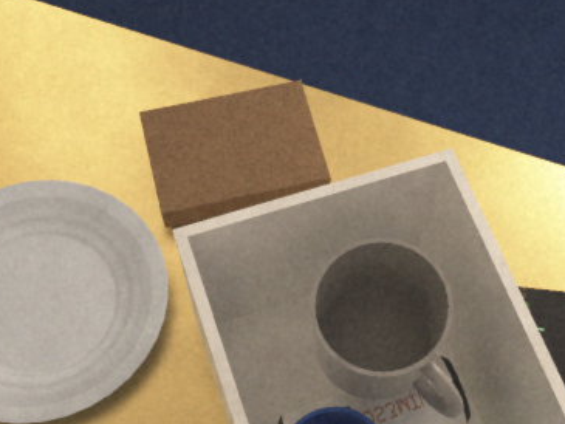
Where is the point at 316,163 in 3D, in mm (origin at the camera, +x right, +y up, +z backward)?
(30, 42, -773)

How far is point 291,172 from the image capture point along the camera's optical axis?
769 mm

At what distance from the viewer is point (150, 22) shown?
5.925 feet

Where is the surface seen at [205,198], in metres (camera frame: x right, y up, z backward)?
(-0.066, 0.011, -0.757)

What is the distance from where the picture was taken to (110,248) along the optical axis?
75.5 cm

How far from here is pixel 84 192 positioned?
2.524 ft

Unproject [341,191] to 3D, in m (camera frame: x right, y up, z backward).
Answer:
(0.040, 0.014, -0.595)

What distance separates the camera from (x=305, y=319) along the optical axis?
0.73 m

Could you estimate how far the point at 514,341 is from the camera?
1.869ft

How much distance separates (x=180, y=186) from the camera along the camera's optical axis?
763 mm

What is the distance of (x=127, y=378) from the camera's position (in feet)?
2.26

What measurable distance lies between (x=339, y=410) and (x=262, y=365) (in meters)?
0.18

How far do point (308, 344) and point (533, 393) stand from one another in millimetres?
212

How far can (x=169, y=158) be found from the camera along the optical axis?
77.6cm
